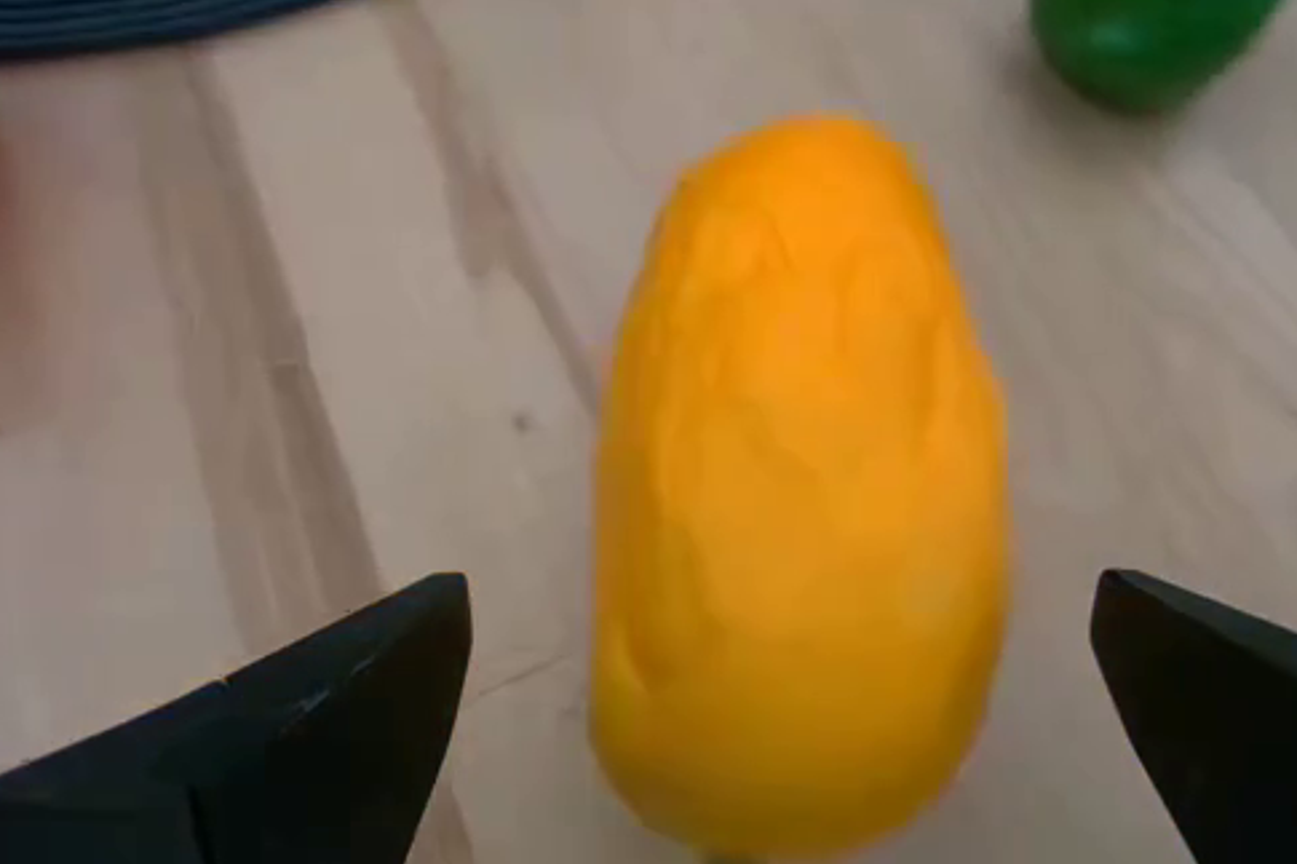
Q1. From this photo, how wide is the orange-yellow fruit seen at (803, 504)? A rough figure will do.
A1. Around 2 inches

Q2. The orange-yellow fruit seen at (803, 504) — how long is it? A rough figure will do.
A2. Around 4 inches

